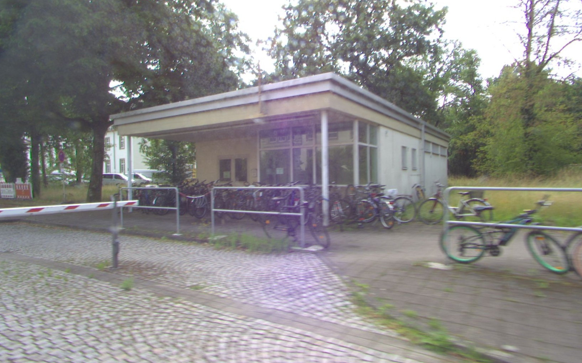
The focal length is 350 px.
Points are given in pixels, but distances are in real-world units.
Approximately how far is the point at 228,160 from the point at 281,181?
7.29m

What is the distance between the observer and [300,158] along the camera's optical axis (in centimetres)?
1471

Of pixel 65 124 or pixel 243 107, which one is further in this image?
pixel 65 124

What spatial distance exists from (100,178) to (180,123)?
27.9ft

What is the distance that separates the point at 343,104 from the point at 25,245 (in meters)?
8.94

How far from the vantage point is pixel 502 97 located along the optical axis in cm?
2132

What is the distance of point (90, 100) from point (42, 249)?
369 inches

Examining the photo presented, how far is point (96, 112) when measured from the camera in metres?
16.1

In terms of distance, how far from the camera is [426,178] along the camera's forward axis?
18.1 meters

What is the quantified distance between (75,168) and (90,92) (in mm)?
32973

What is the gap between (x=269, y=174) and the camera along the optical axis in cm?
1326

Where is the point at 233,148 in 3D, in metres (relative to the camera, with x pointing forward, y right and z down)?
(16.03, -2.62, -1.44)

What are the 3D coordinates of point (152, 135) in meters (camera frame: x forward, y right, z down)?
(13.82, -5.50, -1.78)

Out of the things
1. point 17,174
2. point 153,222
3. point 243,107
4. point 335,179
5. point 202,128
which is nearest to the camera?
point 243,107

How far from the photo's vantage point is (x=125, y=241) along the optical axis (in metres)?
8.67

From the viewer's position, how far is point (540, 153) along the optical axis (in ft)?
71.8

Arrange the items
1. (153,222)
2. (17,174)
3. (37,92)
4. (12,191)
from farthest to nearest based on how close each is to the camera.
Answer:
(17,174) → (12,191) → (37,92) → (153,222)

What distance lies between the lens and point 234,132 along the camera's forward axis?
1335 centimetres

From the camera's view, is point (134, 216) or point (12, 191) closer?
point (134, 216)

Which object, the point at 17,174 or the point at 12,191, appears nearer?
the point at 12,191

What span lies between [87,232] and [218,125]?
495 cm

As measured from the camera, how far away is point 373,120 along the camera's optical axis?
11.4 m

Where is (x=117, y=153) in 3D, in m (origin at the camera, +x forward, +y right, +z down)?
(58.92, -29.29, -4.65)
